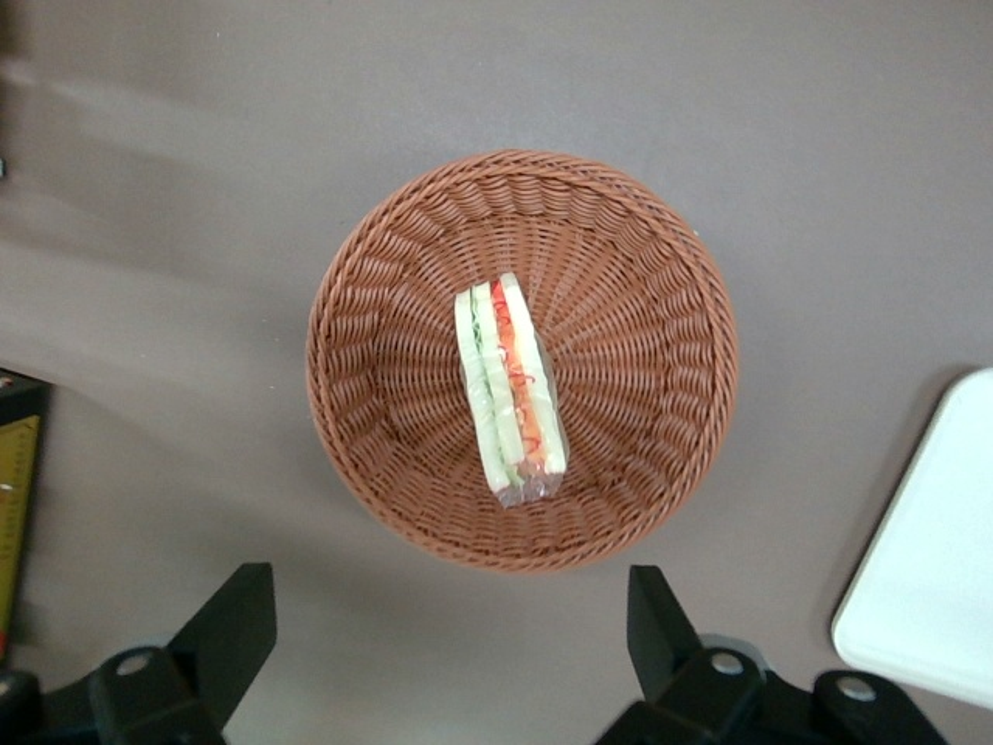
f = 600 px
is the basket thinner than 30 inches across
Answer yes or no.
Yes.
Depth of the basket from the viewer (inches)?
16.6 inches.
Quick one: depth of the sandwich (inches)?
14.3 inches.
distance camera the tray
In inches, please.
19.2 inches.
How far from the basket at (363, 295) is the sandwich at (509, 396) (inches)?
5.4 inches.
